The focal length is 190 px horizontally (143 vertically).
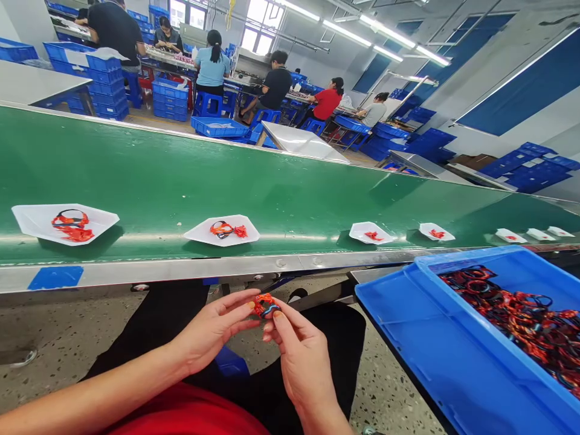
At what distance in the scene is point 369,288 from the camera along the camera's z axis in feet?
1.181

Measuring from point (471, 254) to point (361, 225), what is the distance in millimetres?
201

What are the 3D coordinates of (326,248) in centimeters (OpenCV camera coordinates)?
(7.5, 9.0, 44.6)

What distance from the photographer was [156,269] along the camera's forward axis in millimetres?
243

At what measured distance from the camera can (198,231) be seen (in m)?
0.302

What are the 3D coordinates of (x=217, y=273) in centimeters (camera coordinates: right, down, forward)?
(-12.1, 12.3, 29.4)

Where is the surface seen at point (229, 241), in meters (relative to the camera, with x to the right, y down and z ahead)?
(-0.112, 0.059, 0.333)

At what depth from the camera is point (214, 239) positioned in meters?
0.320

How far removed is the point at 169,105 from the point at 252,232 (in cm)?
305.3

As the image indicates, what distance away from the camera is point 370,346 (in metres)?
0.446

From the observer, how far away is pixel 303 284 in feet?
3.895

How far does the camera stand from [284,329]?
0.249m

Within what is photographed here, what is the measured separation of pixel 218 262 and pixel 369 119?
479.3 centimetres

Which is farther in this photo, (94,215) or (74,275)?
(94,215)

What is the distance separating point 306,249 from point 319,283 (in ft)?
3.337

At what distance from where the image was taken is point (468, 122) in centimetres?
728.0

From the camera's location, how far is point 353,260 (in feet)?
1.456

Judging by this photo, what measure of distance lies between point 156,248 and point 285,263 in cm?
22.5

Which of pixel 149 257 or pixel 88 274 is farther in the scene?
pixel 149 257

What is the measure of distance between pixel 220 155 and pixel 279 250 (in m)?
0.495
